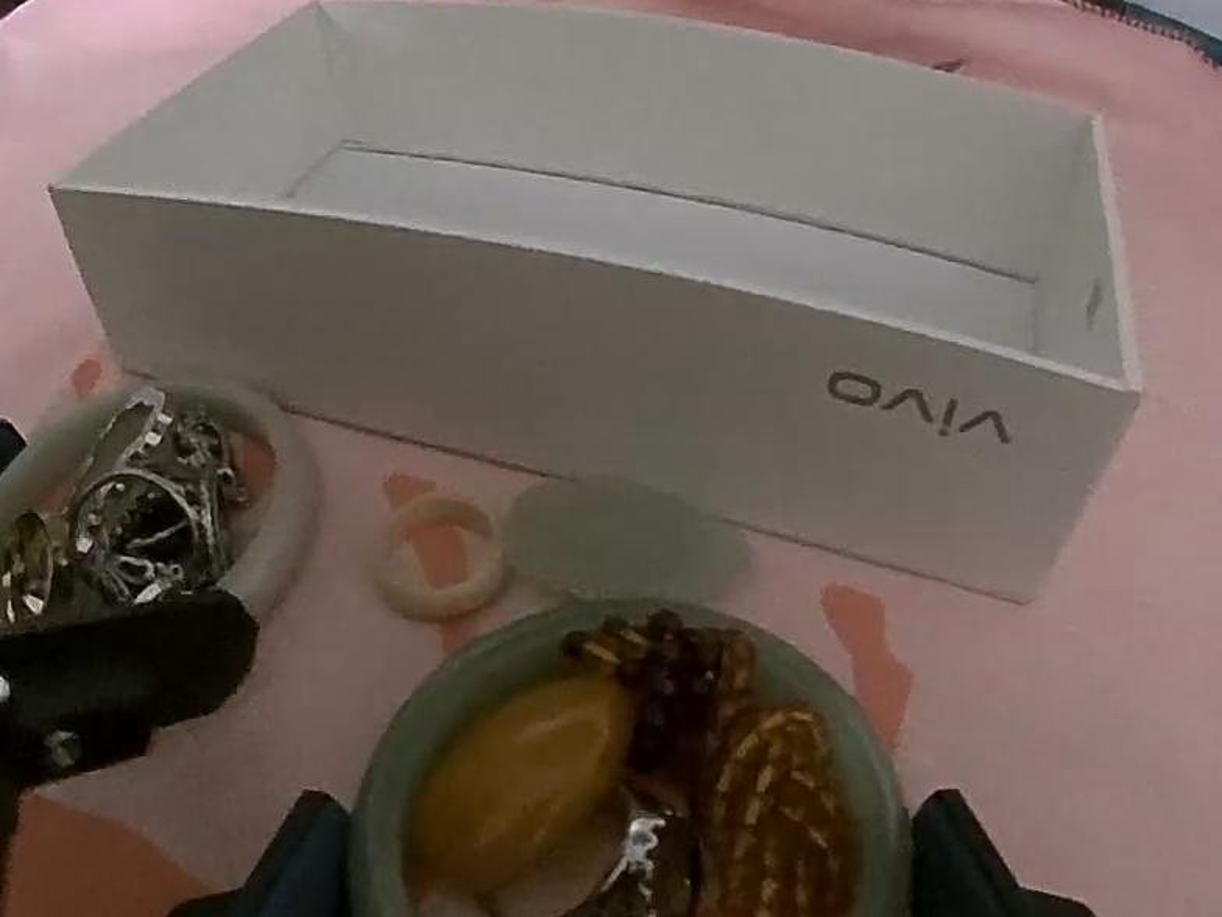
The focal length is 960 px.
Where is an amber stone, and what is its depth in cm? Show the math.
Pixel: (536, 768)
Edges: (428, 874), (618, 685)
Size in the image = √((618 − 428)² + (874 − 685)²) = 268 px
Actual size ≈ 3.4 cm
Distance from the camera = focal length × actual size ÷ size in the image = 960 × 3.4 ÷ 268 = 12.2 cm
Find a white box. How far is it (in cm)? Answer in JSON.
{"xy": [354, 261], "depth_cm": 13.6}
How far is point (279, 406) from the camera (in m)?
0.168
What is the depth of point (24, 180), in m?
0.238
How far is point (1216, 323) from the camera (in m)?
0.190
